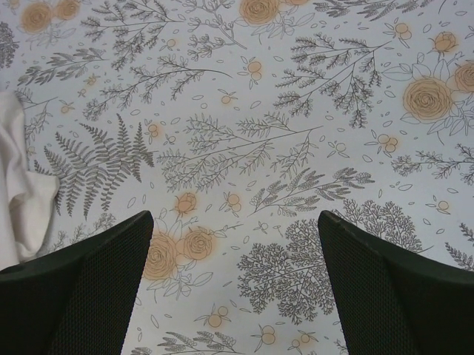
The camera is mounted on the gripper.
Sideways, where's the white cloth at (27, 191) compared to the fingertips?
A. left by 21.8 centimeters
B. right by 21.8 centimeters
A
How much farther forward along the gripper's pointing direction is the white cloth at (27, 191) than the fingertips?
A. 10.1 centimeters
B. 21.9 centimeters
A
